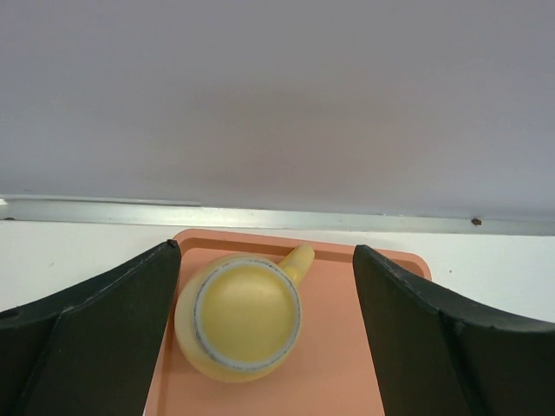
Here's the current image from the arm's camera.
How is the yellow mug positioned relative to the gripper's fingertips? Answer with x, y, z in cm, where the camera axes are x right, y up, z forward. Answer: (-1.4, -3.3, 2.4)
